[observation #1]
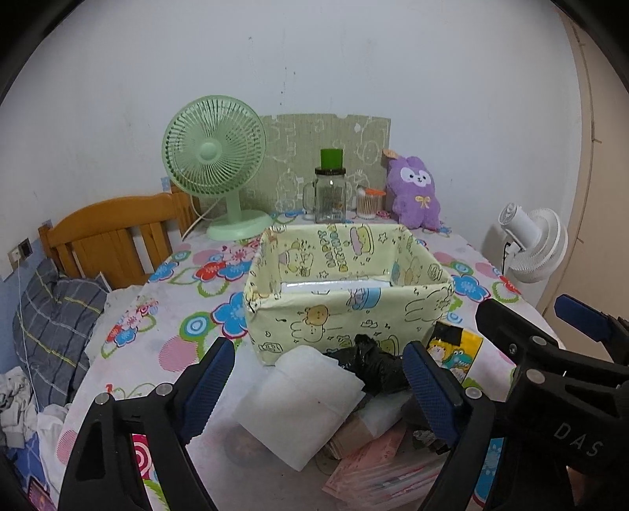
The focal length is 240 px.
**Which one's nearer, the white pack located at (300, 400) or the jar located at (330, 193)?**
the white pack

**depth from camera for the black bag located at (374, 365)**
19.5 cm

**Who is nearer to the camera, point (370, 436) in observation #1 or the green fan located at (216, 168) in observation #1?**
point (370, 436) in observation #1

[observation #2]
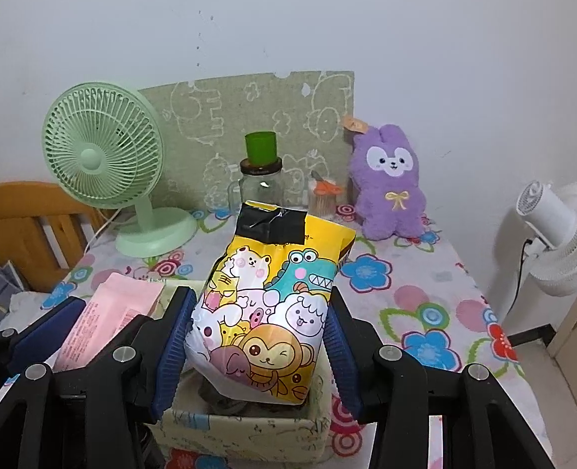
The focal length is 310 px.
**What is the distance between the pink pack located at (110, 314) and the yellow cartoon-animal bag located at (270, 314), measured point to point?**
8.5 cm

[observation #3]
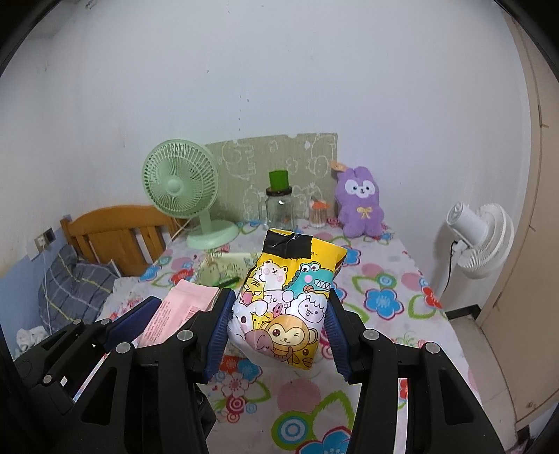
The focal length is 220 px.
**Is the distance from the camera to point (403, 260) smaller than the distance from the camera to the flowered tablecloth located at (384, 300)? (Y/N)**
N

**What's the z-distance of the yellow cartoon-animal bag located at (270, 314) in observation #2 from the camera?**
10.3 cm

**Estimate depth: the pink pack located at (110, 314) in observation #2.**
12.9 cm

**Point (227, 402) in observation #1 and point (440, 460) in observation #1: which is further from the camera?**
point (227, 402) in observation #1

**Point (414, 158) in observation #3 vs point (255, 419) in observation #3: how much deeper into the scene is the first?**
38.3 cm

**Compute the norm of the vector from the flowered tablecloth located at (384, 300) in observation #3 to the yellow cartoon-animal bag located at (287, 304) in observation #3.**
33.9 cm

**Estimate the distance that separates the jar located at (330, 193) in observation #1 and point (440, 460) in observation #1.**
52.1 cm

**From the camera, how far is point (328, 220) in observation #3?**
68.8 cm

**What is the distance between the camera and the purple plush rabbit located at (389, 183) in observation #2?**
51.6 cm

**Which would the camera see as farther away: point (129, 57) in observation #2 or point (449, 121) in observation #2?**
point (449, 121) in observation #2

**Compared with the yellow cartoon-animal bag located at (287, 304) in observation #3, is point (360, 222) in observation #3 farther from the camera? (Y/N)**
Y

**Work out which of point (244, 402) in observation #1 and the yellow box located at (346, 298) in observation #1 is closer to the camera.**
point (244, 402) in observation #1

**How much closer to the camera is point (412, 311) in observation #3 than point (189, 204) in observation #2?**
34.4 cm

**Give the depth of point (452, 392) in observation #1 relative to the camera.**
6.8 cm

